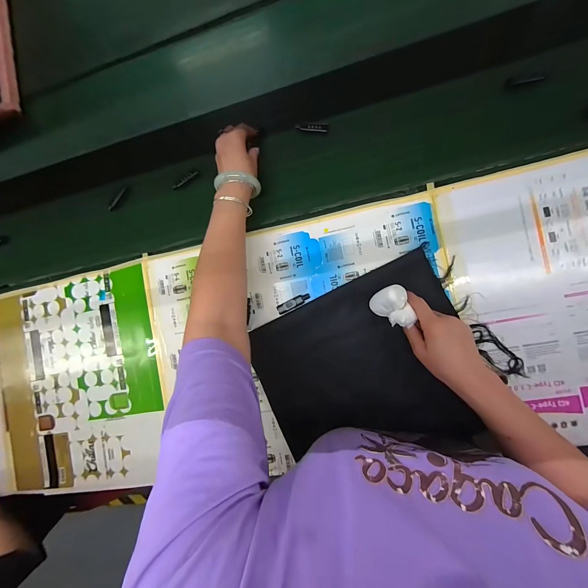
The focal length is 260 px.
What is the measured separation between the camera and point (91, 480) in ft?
1.54

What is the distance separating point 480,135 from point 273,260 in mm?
390

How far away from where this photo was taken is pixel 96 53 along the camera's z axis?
2.080ft

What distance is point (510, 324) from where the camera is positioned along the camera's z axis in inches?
14.43

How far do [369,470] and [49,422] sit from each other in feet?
1.98

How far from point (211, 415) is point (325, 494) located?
115mm

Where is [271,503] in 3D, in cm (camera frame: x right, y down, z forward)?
(-1.8, 16.5, 20.1)

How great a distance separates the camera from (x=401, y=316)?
34.8cm

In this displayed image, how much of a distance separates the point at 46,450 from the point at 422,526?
649 millimetres

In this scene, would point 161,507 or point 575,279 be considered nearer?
point 161,507

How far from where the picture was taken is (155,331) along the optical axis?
18.25 inches

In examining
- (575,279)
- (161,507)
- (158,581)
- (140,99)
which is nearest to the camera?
(158,581)

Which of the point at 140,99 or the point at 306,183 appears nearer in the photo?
the point at 306,183

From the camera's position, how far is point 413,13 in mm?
419

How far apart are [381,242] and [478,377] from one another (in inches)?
8.67

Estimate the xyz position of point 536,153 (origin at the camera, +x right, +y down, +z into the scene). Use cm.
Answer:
(35.8, -20.8, 37.8)

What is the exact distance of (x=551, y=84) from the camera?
35.6cm

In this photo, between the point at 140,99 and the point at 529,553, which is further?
the point at 140,99

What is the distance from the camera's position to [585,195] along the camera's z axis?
0.35 meters

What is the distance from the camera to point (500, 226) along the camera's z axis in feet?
1.22

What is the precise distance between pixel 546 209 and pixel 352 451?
42.1 centimetres

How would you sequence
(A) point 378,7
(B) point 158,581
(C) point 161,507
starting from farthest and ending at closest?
(A) point 378,7, (C) point 161,507, (B) point 158,581

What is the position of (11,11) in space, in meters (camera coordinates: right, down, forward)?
(-0.626, -0.626, 0.566)
